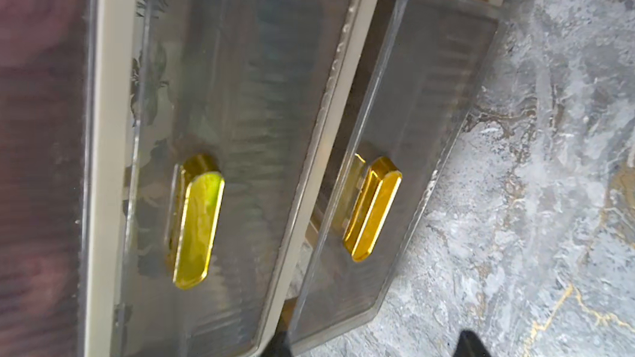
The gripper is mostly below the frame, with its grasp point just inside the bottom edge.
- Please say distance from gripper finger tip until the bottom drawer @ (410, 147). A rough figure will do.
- 10 centimetres
